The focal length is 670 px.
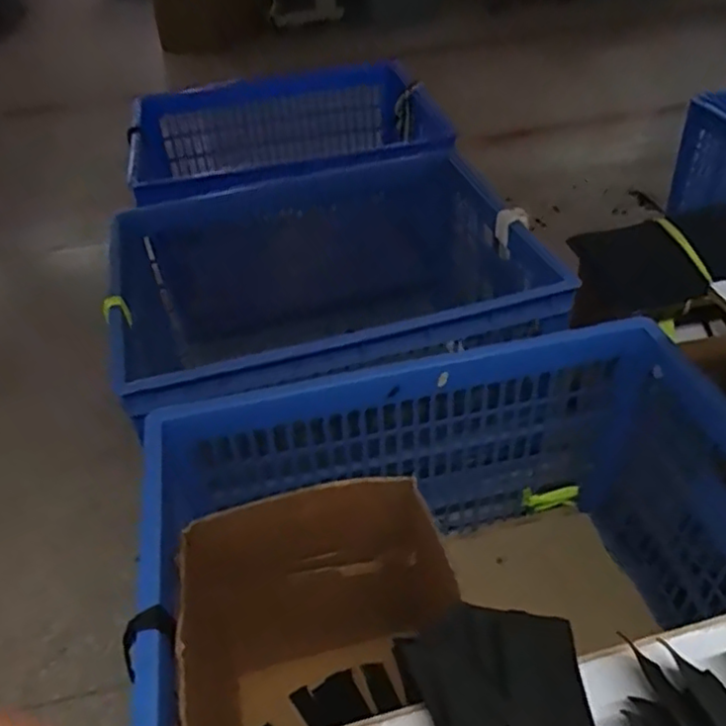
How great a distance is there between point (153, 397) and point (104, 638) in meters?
0.491

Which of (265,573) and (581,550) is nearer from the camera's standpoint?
(265,573)

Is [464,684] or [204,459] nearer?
[464,684]

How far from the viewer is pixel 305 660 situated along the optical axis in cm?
120.7

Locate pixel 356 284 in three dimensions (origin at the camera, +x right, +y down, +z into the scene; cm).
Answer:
(-1.8, -22.0, 187.9)

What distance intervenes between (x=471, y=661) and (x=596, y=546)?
97.9 cm

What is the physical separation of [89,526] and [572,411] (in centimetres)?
109.7

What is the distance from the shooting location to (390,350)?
115.6cm

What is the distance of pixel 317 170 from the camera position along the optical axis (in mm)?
1580

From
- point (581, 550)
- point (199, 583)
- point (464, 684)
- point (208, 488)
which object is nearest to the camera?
point (464, 684)

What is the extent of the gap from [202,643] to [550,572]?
65.1 cm

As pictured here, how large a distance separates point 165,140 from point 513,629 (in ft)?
5.951

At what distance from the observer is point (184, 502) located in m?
1.088

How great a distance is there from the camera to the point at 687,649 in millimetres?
423

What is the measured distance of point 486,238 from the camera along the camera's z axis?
59.61 inches

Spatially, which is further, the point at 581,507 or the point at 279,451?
the point at 581,507

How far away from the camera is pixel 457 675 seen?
41.1cm

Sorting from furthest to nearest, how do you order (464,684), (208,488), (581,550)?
(581,550)
(208,488)
(464,684)

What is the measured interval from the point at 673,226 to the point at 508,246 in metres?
0.343

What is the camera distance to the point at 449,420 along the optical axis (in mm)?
1123

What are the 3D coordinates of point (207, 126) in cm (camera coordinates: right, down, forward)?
(-46.7, -71.1, 201.9)

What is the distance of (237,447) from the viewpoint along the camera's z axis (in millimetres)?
1058

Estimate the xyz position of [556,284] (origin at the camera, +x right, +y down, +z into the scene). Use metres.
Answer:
(0.345, -0.140, 1.199)
